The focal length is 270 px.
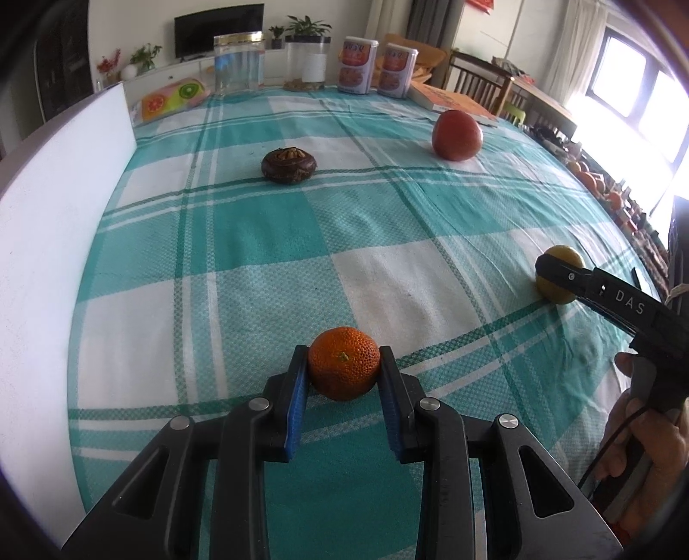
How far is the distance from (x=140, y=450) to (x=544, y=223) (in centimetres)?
41.3

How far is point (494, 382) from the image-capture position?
129 millimetres

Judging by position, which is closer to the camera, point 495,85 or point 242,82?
point 242,82

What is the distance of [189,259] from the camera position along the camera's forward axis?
0.495 feet

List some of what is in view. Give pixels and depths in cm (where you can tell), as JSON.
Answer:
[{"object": "dark brown water chestnut", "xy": [289, 165]}, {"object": "white board", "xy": [56, 241]}, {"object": "red apple", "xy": [457, 135], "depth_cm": 24.7}, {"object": "fruit-print pack", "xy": [172, 97], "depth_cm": 28.4}, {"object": "glass jar", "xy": [239, 63]}, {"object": "book", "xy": [452, 101], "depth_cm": 43.8}]

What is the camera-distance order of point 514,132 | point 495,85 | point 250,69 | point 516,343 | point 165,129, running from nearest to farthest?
1. point 516,343
2. point 165,129
3. point 250,69
4. point 514,132
5. point 495,85

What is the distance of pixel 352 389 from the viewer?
100mm

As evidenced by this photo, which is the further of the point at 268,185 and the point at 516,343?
the point at 268,185

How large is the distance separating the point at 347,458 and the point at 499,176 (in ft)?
1.189

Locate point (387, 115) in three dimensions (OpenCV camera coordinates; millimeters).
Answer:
(74, -265, 352)

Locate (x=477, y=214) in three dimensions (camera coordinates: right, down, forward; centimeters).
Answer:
(13.1, -6.7, 22.5)

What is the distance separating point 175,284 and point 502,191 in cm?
34.4

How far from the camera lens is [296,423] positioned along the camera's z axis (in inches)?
2.93

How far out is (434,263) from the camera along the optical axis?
0.175m

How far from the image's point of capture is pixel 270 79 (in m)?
0.387

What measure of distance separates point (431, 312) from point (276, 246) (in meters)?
0.104

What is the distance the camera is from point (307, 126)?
28.4cm

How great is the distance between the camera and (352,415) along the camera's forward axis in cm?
11.5
